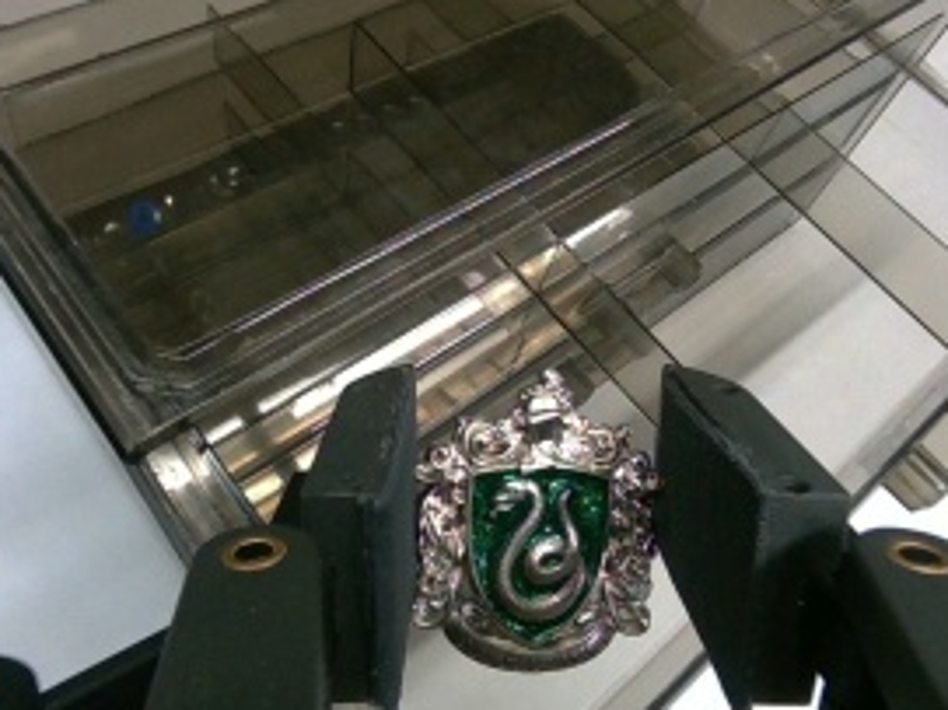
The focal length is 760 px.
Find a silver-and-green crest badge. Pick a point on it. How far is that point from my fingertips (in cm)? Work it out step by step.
Where the fingertips would meet: pixel (537, 432), depth ≈ 11.4 cm
Silver-and-green crest badge: pixel (536, 505), depth ≈ 8.5 cm
Ahead = object depth - fingertip depth = 8.5 - 11.4 = -2.9 cm
Right of the fingertips ≈ -0.2 cm
Down from the fingertips ≈ 0.6 cm
Straight-line distance = √(ahead² + right² + down²) = √((-2.9)² + (-0.2)² + 0.6²) = 3.0 cm
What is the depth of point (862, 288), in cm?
27.4
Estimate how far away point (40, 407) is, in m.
0.204
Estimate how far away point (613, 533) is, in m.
0.089
